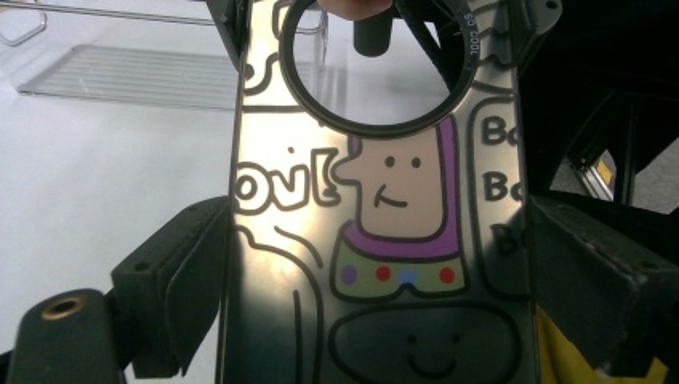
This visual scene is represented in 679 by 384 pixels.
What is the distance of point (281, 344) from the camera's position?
7.8cm

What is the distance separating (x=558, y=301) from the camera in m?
0.072

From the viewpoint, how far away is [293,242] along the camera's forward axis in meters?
0.082

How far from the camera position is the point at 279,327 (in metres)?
0.079

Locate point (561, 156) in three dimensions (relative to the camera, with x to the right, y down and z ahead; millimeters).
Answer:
(287, -47, 449)

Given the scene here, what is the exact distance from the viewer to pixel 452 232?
8.3cm

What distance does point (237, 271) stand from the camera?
0.267 feet

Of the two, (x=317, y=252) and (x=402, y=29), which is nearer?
(x=317, y=252)

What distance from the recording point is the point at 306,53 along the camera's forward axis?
0.264 metres

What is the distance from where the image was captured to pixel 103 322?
0.176 feet

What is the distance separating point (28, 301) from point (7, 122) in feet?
0.557

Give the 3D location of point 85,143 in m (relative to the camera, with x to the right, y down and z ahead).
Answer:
(-0.184, -0.036, 0.249)

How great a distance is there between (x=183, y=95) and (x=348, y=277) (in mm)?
279

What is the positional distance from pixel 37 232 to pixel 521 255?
24.2cm

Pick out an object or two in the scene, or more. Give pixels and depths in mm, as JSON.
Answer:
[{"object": "case", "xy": [377, 223], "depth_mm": 83}]

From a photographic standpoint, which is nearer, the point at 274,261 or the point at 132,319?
the point at 132,319

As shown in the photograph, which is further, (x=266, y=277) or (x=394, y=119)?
(x=394, y=119)
